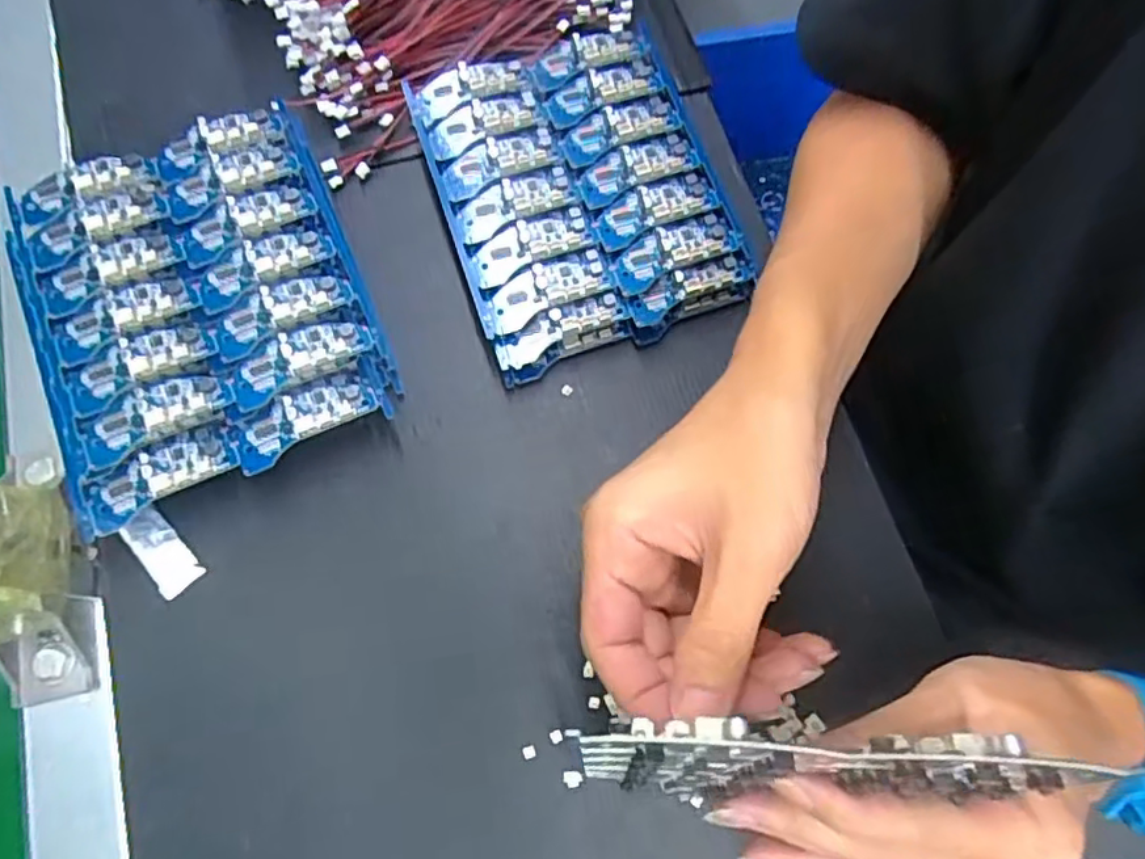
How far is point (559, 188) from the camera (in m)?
0.382
